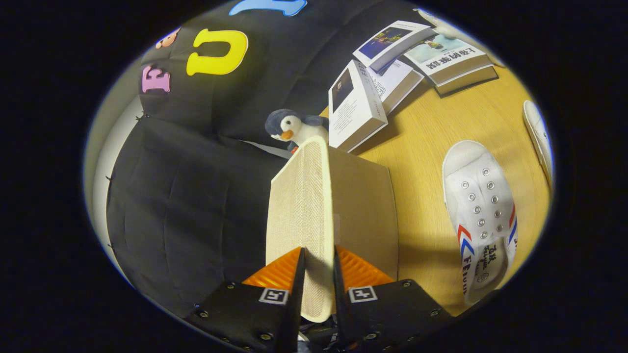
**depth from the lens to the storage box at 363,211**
0.207 m.

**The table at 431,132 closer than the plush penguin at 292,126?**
Yes.

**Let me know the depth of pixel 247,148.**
1.030 m.

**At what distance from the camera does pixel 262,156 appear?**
1.075 m.

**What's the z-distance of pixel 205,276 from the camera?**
0.574 m.

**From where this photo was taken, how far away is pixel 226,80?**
0.510 m.

